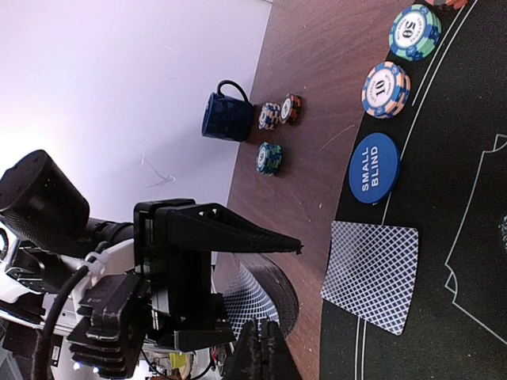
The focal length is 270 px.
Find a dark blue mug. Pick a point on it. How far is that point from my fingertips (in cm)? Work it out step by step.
Where the fingertips would meet: at (261, 331), depth ≈ 9.2 cm
Dark blue mug: at (227, 120), depth ≈ 48.4 cm
Forward = object depth - fingertip depth = 48.4 - 9.2 = 39.2 cm
Right of the fingertips ≈ -5.7 cm
Down from the fingertips ≈ -17.9 cm
Straight-line distance = √(forward² + right² + down²) = √(39.2² + (-5.7)² + (-17.9)²) = 43.5 cm
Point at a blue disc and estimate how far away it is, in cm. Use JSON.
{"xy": [374, 169], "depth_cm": 16.7}
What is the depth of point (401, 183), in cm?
14.8
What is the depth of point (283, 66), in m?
0.389
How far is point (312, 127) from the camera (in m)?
0.274
